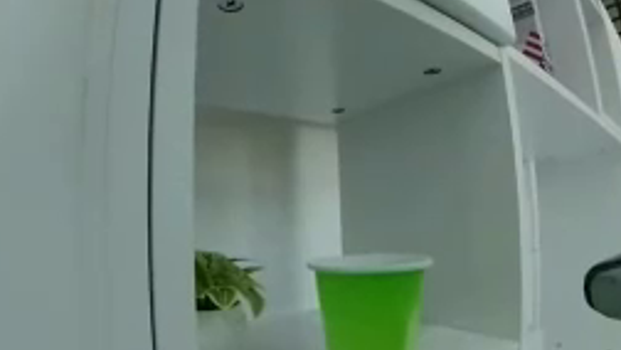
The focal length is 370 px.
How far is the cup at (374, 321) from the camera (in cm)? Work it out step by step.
True size ≈ 5.3 cm
Endpoints: (321, 317), (420, 326)
Size in the image = √((420 - 321)² + (326 - 317)²) = 99 px
Distance from the camera = focal length · true size / size in the image = 370 · 5.3 / 99 = 19.8 cm
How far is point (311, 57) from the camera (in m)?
0.269
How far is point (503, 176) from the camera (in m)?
0.272
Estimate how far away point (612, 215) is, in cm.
67.5
